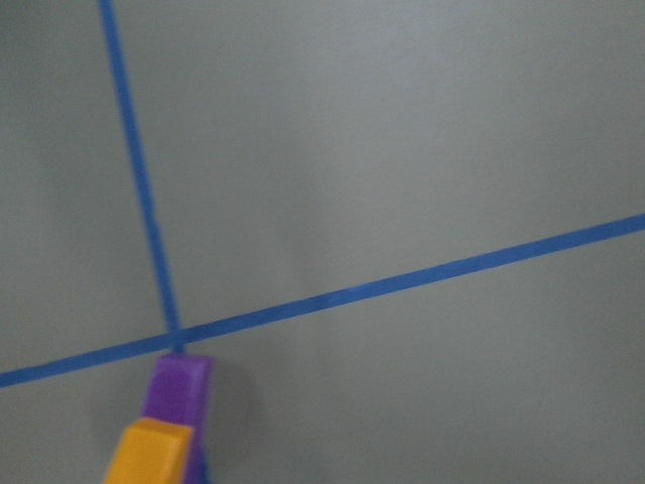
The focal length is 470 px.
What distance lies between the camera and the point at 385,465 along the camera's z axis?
0.300 m

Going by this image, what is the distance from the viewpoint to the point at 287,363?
1.009 ft

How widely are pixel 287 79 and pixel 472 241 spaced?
16.5cm

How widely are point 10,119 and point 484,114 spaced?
329 millimetres

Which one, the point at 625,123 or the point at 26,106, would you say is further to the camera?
the point at 26,106

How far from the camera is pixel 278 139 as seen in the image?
316 millimetres

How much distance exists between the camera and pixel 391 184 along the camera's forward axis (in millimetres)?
309

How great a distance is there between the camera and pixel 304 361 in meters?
0.307

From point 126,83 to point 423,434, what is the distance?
1.019ft

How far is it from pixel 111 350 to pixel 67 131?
0.511 feet

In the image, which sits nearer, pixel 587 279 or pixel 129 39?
pixel 587 279

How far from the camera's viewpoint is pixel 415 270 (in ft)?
1.000

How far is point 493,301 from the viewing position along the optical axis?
0.300 m

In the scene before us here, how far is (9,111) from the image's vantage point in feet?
1.084

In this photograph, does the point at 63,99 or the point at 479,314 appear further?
the point at 63,99

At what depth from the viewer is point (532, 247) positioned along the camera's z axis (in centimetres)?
30.0

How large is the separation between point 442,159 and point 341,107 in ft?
0.251

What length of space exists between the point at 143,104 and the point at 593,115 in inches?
11.86

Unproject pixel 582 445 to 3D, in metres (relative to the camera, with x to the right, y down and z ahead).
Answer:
(0.162, 0.129, 0.292)

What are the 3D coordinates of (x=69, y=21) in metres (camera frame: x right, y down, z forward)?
(-0.182, -0.156, 0.331)

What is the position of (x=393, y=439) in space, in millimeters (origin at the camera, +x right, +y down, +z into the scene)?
(45, 128, 300)
